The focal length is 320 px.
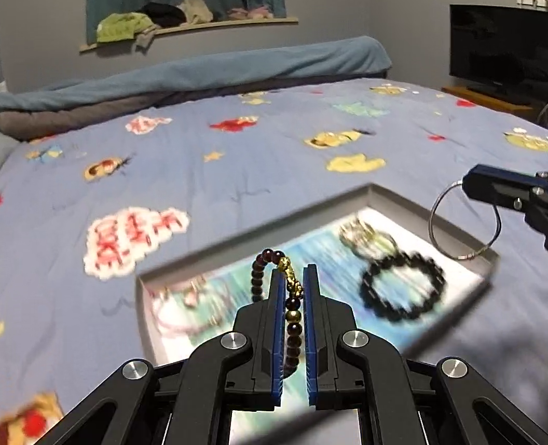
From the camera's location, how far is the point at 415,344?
20.1cm

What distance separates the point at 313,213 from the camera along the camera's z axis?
357mm

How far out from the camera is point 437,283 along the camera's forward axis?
26.6 centimetres

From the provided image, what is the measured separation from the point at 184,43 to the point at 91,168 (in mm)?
1748

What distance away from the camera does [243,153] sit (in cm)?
60.6

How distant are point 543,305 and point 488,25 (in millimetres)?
1641

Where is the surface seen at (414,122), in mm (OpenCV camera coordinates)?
(336, -238, 685)

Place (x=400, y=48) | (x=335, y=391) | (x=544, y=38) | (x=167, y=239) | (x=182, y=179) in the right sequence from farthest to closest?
1. (x=400, y=48)
2. (x=544, y=38)
3. (x=182, y=179)
4. (x=167, y=239)
5. (x=335, y=391)

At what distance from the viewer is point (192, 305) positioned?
0.291m

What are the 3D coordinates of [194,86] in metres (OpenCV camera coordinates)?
(-0.296, -0.487, 1.062)

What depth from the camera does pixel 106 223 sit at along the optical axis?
419mm

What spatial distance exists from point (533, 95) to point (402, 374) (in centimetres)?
166.7

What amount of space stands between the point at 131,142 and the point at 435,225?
0.710 metres

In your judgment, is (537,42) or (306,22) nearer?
(537,42)

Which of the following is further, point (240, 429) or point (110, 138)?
point (110, 138)

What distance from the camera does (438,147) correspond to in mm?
542

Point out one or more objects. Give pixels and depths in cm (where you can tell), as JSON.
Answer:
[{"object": "black bead bracelet", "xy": [401, 290]}, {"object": "thin silver ring bangle", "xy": [464, 220]}, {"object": "shallow grey tray", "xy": [378, 197], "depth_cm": 37.6}, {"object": "dark red bead bracelet", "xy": [259, 265]}, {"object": "blue cartoon-print cover", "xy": [201, 179], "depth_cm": 52.5}, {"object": "TV", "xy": [505, 49], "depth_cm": 109.4}]

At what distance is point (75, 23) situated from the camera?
5.080 feet
